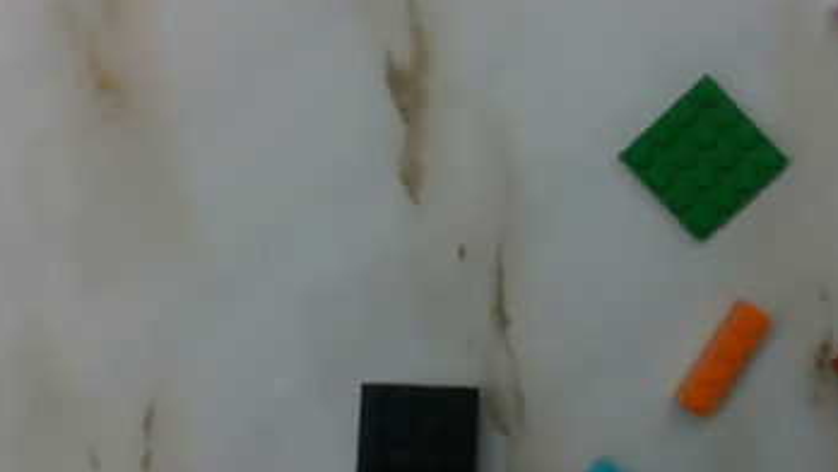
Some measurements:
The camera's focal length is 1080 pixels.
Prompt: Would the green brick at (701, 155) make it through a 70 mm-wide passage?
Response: Yes

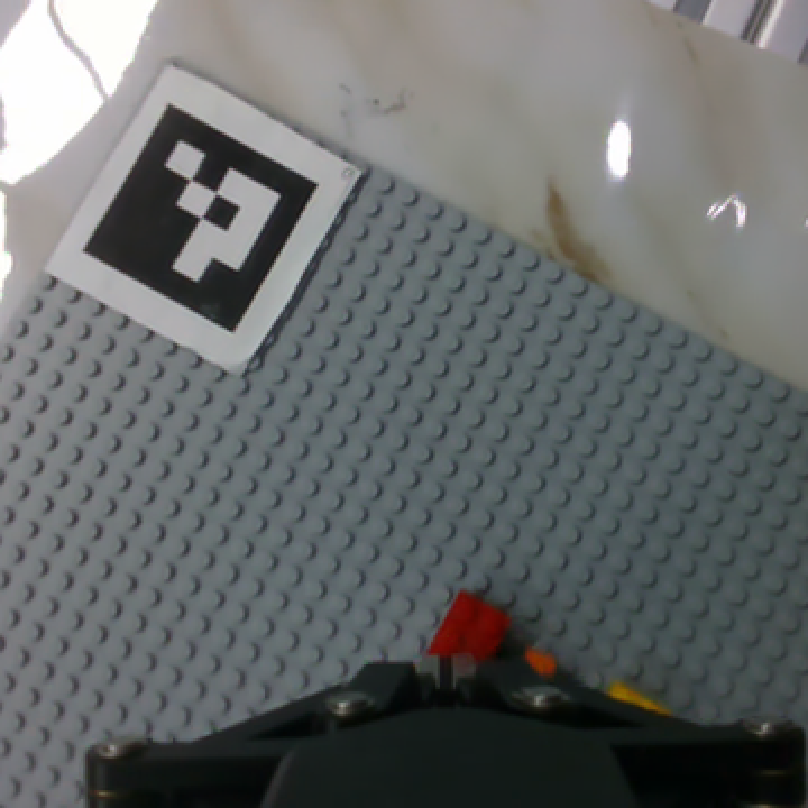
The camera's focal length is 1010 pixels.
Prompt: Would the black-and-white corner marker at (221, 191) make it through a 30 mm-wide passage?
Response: No

